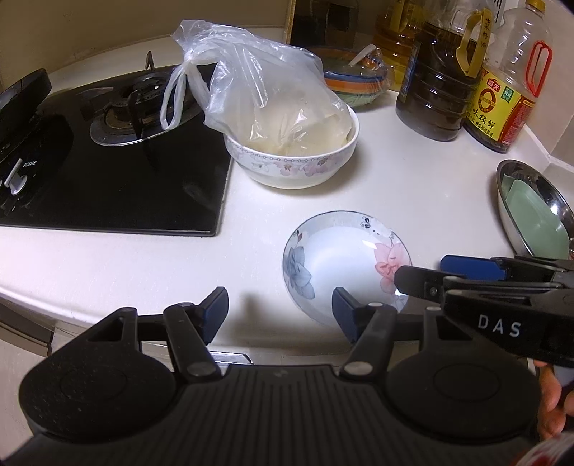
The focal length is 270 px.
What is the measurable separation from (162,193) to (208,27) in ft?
0.57

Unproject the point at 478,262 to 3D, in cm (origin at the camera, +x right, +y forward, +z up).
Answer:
(14.9, 15.9, -2.6)

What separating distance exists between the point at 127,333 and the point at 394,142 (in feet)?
1.15

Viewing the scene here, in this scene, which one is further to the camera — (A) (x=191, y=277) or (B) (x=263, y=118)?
(A) (x=191, y=277)

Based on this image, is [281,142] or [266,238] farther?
[266,238]

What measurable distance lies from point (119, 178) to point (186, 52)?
0.550 feet

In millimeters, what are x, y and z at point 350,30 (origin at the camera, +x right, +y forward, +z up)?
(133, 394, 376)

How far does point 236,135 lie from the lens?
0.642ft

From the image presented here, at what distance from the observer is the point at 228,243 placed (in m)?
0.23

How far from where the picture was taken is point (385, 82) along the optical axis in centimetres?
32.6

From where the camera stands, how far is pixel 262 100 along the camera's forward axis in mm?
179

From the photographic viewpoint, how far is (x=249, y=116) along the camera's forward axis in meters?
0.18

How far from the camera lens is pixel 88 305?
0.19m

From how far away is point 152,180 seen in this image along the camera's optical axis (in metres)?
0.27

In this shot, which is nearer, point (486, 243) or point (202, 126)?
point (486, 243)

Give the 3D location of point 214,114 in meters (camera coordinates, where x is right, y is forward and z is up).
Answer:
(-0.049, 0.183, 0.085)

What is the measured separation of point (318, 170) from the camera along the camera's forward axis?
215mm

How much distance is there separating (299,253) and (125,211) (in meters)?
0.18

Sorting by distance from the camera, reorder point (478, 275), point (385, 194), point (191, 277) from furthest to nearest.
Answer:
point (385, 194)
point (191, 277)
point (478, 275)

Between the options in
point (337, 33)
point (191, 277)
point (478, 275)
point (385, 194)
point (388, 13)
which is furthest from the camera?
point (337, 33)

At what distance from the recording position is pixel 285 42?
0.752ft

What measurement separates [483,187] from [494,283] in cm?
26.2

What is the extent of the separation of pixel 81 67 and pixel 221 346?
2.673ft
